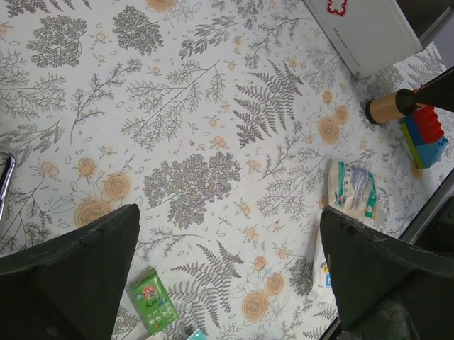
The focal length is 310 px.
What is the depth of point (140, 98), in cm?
37.2
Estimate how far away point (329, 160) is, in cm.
48.8
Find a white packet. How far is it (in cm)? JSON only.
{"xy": [320, 294], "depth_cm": 42.7}
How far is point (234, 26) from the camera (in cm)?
43.7
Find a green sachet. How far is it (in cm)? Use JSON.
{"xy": [149, 295], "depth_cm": 33.7}
